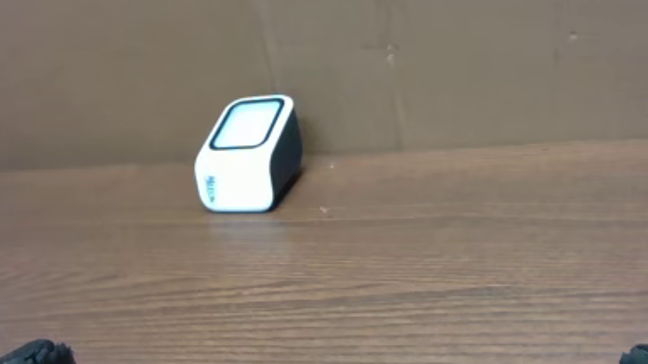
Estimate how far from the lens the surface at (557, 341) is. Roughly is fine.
33 cm
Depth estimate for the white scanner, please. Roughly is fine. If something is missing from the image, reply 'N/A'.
57 cm
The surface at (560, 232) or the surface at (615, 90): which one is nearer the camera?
the surface at (560, 232)
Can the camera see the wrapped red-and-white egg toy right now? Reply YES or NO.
NO
